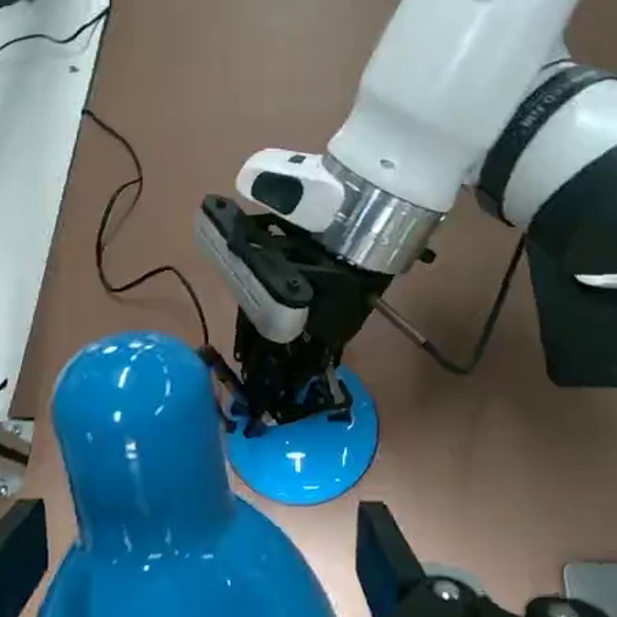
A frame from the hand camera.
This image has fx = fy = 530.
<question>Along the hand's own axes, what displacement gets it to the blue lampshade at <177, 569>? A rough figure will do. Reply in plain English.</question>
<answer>Estimate: 1cm to the left, 2cm down and 1cm forward.</answer>
